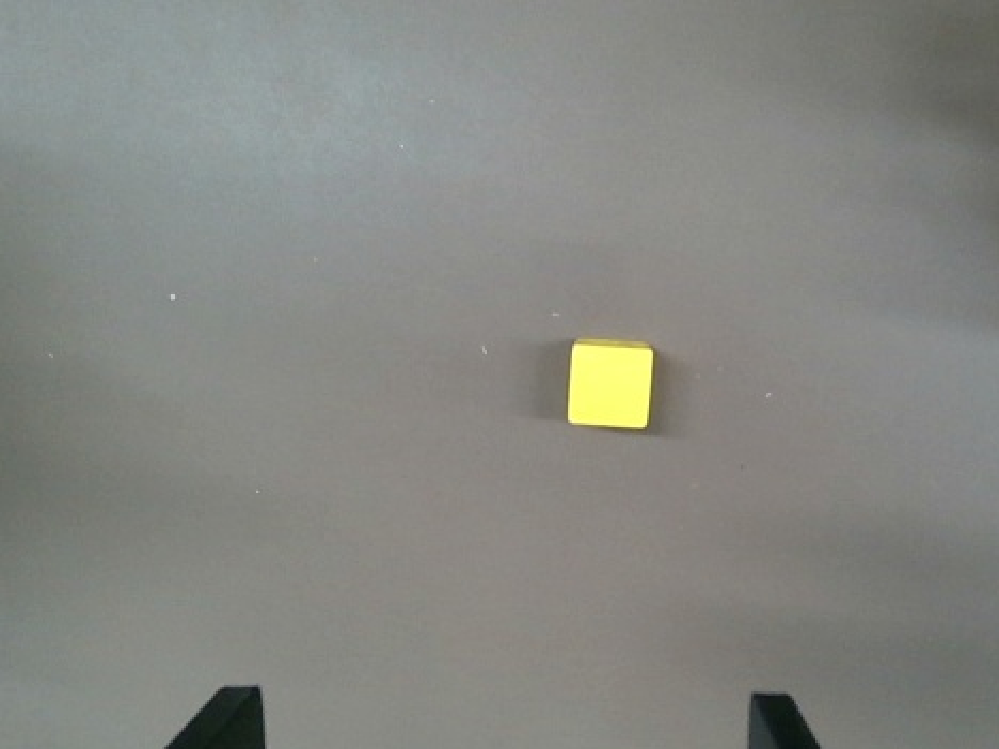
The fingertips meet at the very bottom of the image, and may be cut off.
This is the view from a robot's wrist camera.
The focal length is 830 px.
Q1. how much further forward from the gripper tips to the block at (607, 385)
Report lengths in centimeters.
A1. ~36.7 centimetres

Q2. Report the block at (607, 385)'s offset above or below the gripper's aim line in the gripper frame. Report lengths in centimeters.
A2. Up by 3.5 centimetres

Q3. Is the block at (607, 385) leftward or rightward of the gripper?
A3. Right

